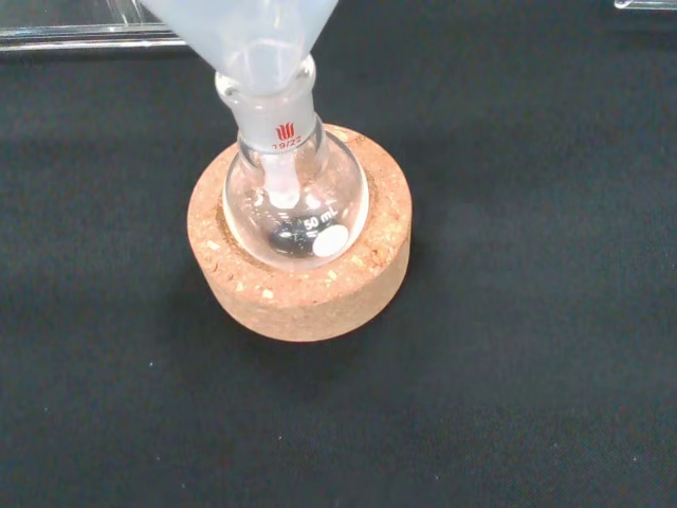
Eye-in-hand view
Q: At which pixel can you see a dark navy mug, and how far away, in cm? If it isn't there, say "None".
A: None
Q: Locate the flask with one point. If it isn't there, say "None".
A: [296, 206]
